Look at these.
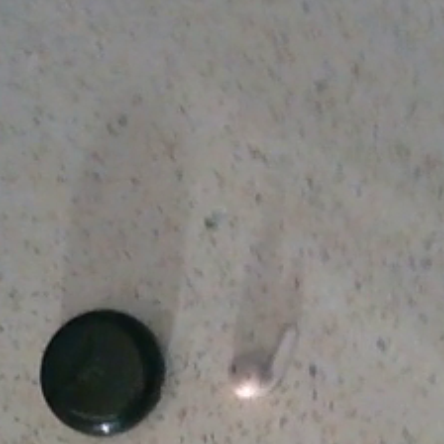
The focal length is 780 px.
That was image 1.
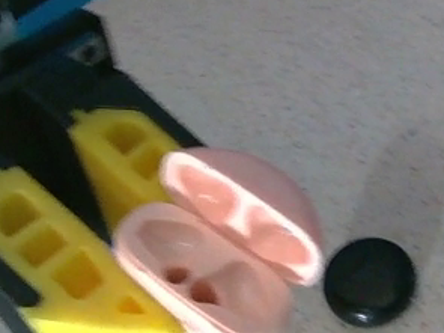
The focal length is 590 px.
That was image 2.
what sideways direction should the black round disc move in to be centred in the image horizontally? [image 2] left
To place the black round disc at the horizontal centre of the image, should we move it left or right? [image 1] right
